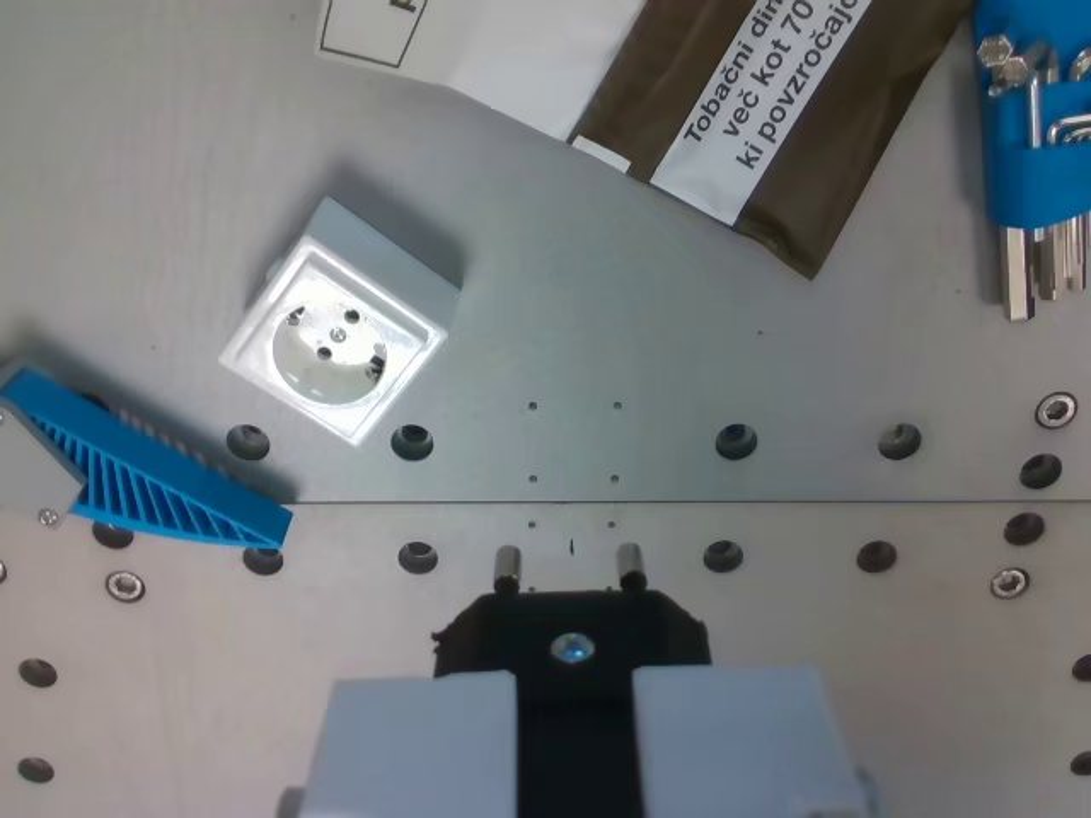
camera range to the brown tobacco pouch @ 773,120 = 14 in
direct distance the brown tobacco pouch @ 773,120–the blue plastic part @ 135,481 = 11 in
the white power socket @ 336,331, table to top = 2 in
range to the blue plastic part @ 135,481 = 16 in
